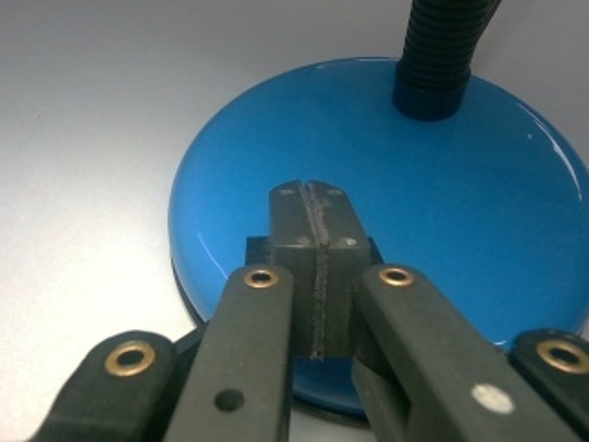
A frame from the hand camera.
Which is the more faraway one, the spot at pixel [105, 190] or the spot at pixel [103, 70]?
spot at pixel [103, 70]

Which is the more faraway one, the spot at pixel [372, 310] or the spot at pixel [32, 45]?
spot at pixel [32, 45]

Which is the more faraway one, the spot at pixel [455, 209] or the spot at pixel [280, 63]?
spot at pixel [280, 63]

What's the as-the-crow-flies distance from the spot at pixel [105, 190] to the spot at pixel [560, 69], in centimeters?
21.6

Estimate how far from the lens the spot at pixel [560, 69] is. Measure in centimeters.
19.5

